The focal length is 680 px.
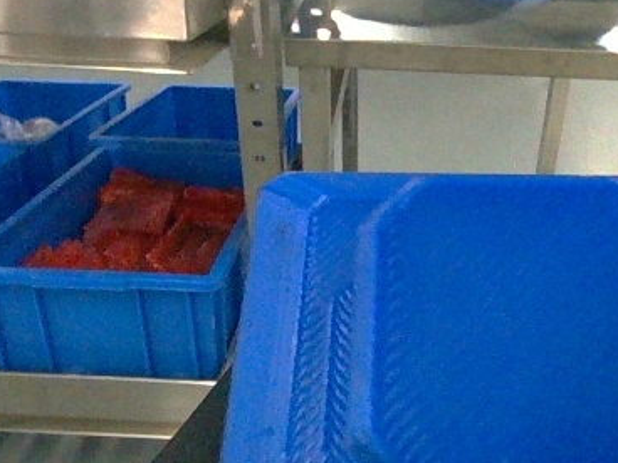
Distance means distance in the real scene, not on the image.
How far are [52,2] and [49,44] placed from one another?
4.3 cm

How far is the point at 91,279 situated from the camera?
0.903 meters

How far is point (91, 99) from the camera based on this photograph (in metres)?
1.782

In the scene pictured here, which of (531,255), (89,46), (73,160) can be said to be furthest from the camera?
(73,160)

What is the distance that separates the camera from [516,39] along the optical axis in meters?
0.850

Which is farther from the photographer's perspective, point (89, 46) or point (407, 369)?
point (89, 46)

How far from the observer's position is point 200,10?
679 mm

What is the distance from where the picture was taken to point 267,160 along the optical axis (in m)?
0.875

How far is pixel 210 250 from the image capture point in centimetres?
113.0

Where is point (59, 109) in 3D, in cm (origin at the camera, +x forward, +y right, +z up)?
(179.7, -62.4, 31.2)

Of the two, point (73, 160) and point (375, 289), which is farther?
point (73, 160)

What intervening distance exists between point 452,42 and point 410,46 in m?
0.056

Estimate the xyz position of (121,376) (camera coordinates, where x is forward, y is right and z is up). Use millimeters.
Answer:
(984, -251, -197)

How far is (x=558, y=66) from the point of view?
822 millimetres

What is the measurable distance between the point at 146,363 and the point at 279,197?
93.1cm

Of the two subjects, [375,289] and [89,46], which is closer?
[375,289]

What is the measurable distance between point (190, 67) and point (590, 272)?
652 mm

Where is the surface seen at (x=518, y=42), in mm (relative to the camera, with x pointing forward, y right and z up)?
(844, 271, 246)

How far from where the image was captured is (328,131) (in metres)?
0.917

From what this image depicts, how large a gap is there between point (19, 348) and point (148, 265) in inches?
8.24

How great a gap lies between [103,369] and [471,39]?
666mm

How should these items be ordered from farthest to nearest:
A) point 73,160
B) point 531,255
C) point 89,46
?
1. point 73,160
2. point 89,46
3. point 531,255

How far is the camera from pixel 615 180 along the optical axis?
66mm
